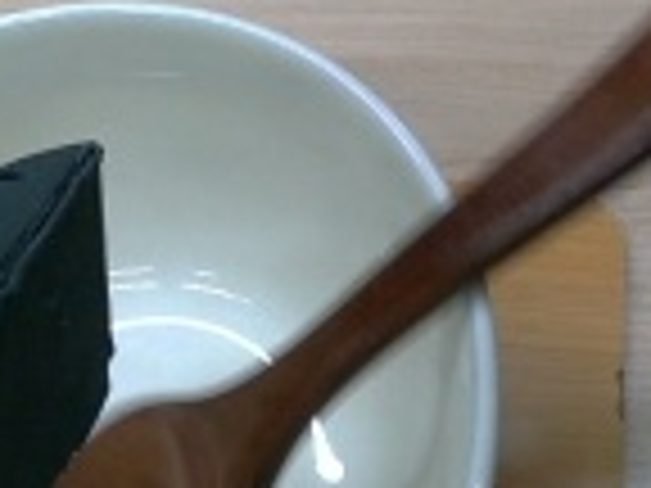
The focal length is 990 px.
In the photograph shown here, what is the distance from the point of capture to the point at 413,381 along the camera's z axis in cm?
15.5

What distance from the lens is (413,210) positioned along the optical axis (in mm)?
131

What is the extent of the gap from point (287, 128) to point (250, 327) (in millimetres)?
43

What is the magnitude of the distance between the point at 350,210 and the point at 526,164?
4.6 centimetres

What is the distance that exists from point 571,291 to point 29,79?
105 mm

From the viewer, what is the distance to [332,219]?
0.154 meters

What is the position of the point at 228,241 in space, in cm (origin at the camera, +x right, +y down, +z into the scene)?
(-1.7, -0.1, 17.2)

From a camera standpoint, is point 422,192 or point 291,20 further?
point 291,20

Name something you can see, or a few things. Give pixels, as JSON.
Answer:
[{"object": "spoon", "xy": [639, 83]}]

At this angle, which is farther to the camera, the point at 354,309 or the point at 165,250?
the point at 165,250

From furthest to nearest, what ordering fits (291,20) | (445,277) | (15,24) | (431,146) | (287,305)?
(291,20) > (431,146) > (287,305) > (15,24) > (445,277)

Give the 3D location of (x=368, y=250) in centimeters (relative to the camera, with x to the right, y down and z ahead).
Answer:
(0.7, 0.1, 15.0)

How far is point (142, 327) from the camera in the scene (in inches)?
7.17

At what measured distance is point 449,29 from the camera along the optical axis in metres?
0.226

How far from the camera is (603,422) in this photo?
0.574ft

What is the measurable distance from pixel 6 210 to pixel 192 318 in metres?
0.097

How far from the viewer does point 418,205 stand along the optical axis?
0.426 feet

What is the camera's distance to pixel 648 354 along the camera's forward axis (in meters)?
0.183
